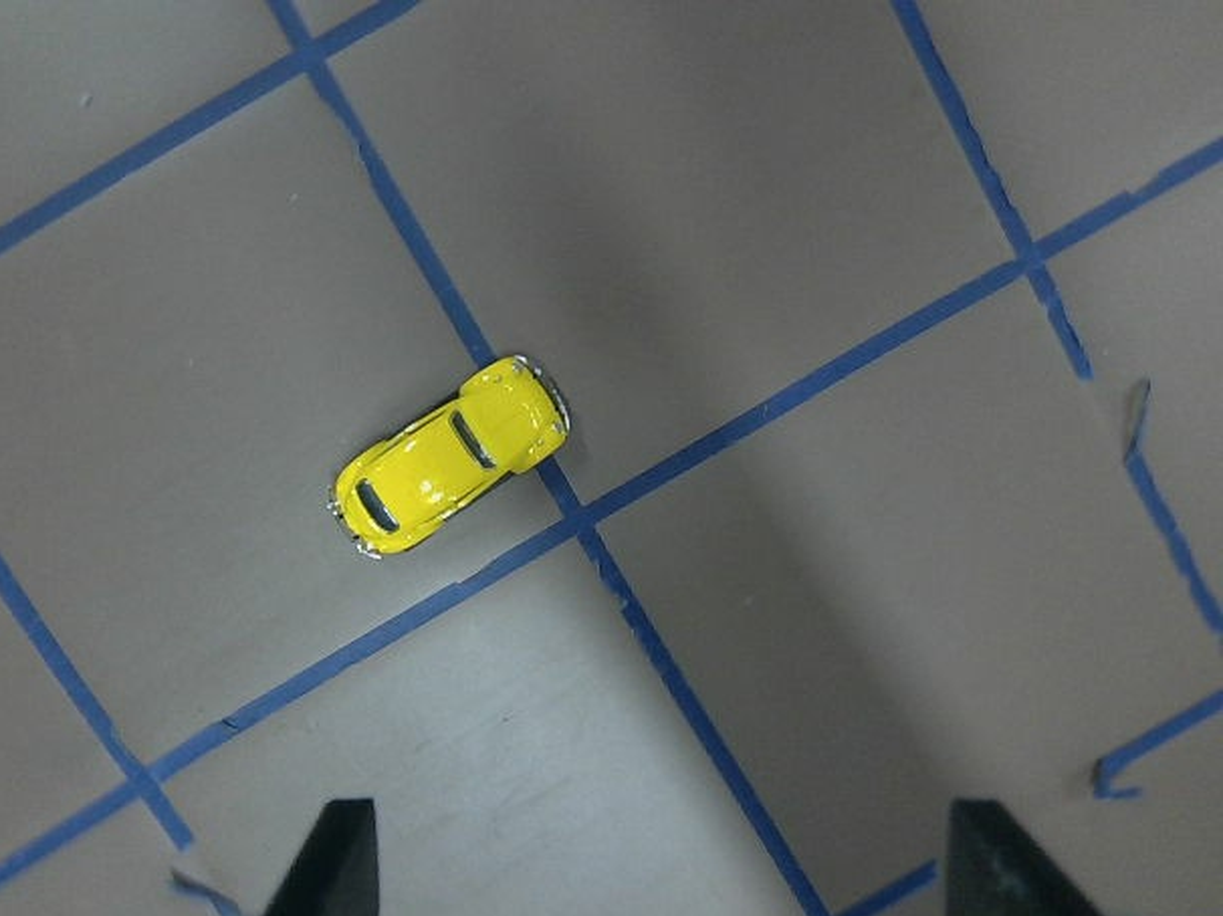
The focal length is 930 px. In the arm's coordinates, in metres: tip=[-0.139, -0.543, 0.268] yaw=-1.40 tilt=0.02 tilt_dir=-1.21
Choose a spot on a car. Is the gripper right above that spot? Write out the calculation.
Car: at (503, 422)
Spot straight below the gripper: (597, 552)
Offset right in the image ≈ -0.040 m
Offset up in the image ≈ 0.062 m
Image right, in the arm's axes = (cos(yaw), sin(yaw)) = (cos(-1.40), sin(-1.40)) = (0.170, -0.985)
Image up, in the arm's axes = (-sin(yaw), cos(yaw)) = (0.985, 0.170)
Move = offset right × image right + offset up × image up = -0.040 × (0.170, -0.985) + 0.062 × (0.985, 0.170) = (0.054, 0.050) m
Goal = tip + move = (-0.139, -0.543) + (0.054, 0.050) = (-0.085, -0.493) m
Length of the move = √(0.054² + 0.050²) = 0.074 m
Lined up (within 0.02 m)? 0.074 ≥ 0.02, so no
